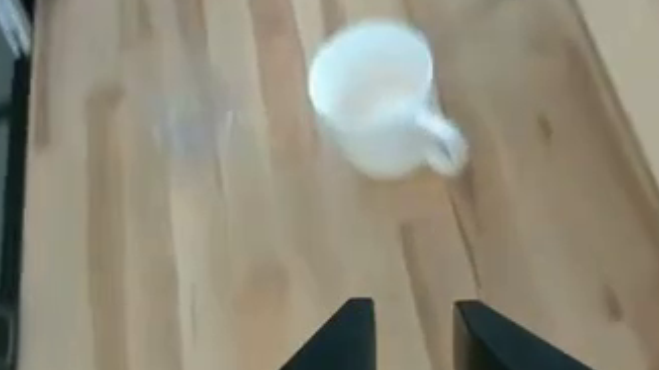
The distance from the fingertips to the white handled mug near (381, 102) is 35.4 cm.
